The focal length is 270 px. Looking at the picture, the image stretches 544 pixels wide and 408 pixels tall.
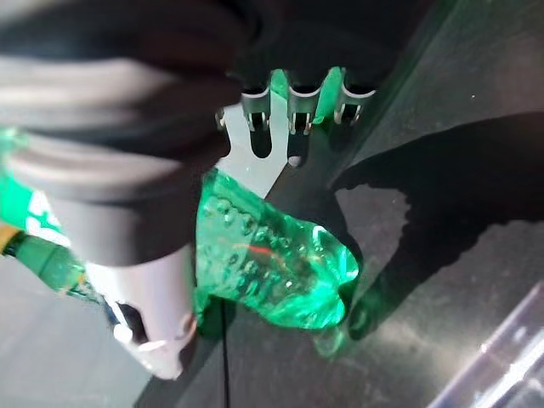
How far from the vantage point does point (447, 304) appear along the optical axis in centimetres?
9.0

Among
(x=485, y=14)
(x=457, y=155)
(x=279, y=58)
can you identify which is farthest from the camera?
(x=485, y=14)

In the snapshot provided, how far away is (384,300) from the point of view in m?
0.11

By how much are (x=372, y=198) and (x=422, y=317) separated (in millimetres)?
71

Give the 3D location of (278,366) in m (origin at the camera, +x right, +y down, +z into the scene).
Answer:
(0.011, 0.084, 0.151)

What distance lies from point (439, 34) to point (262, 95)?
131 mm

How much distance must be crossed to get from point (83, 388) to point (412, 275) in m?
0.47

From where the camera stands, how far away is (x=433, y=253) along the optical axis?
103 millimetres

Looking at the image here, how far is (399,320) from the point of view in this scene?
102mm

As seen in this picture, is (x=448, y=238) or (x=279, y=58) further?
(x=448, y=238)

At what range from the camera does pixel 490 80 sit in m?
0.12

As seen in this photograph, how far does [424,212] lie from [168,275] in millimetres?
106

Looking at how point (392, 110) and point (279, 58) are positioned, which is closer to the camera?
point (279, 58)

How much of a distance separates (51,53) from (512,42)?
170 mm

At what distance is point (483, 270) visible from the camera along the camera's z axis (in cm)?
8.5

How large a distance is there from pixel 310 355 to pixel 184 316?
84 millimetres

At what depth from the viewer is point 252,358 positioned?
7.00 inches

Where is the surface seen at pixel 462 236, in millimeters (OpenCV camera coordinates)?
(73, 7, 96)

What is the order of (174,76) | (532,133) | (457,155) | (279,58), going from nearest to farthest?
(174,76)
(279,58)
(532,133)
(457,155)

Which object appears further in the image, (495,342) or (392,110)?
(392,110)

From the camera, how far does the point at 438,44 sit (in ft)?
0.54

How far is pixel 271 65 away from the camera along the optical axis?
73mm

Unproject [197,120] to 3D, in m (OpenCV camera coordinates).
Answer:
(-0.011, -0.018, 0.050)
